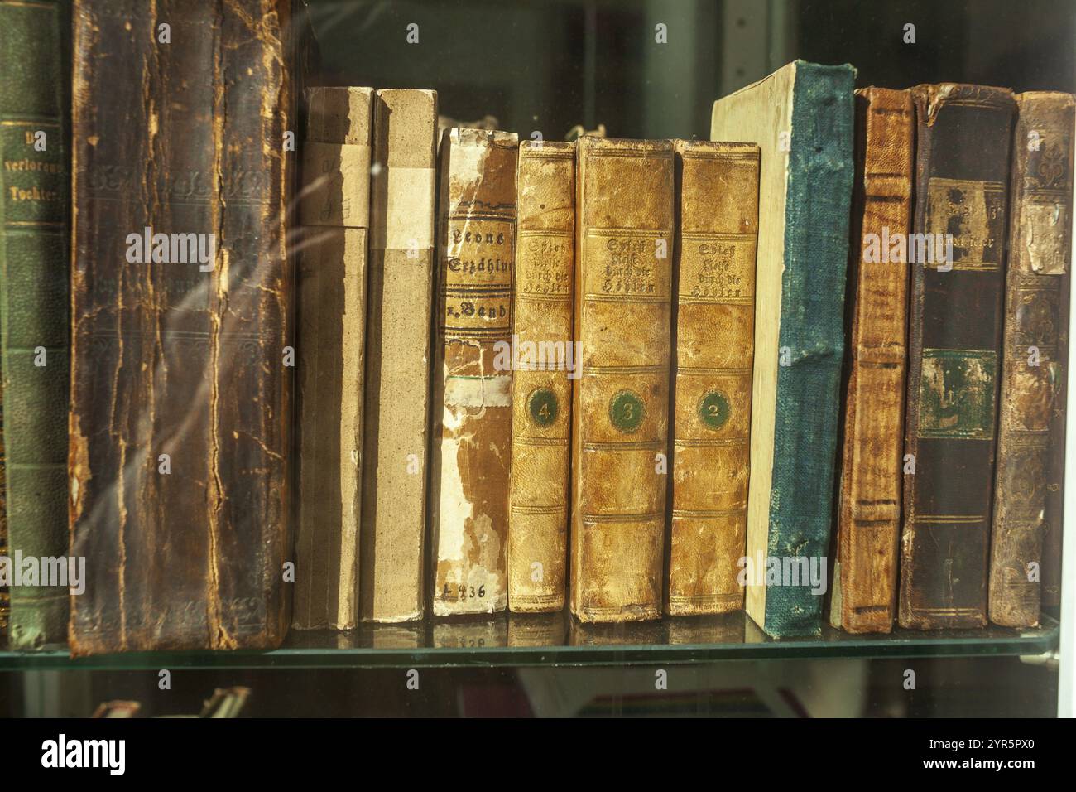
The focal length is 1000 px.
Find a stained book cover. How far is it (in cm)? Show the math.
Location: (796, 332)
Opposite edges: (788, 634), (800, 60)
Span in pixels = √((800 - 788)² + (634 - 60)²) = 574 px
Real span ≈ 19.4 cm
Depth = focal length · real span / span in pixels = 1000 · 19.4 / 574 = 33.8 cm
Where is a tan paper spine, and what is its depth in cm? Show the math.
Location: (332, 355)
Opposite edges: (323, 627), (336, 89)
Span in pixels = √((336 - 323)² + (627 - 89)²) = 538 px
Real span ≈ 18.0 cm
Depth = focal length · real span / span in pixels = 1000 · 18.0 / 538 = 33.5 cm
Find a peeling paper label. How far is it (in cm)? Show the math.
Location: (404, 209)
Opposite edges: (397, 249), (411, 168)
Span in pixels = √((411 - 397)² + (249 - 168)²) = 82 px
Real span ≈ 2.8 cm
Depth = focal length · real span / span in pixels = 1000 · 2.8 / 82 = 34.1 cm
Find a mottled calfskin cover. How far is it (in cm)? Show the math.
Location: (954, 354)
Opposite edges: (942, 626), (967, 88)
Span in pixels = √((967 - 942)² + (626 - 88)²) = 539 px
Real span ≈ 18.5 cm
Depth = focal length · real span / span in pixels = 1000 · 18.5 / 539 = 34.3 cm
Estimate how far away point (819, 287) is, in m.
0.335
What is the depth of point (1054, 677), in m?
0.359
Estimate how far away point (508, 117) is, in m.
0.388
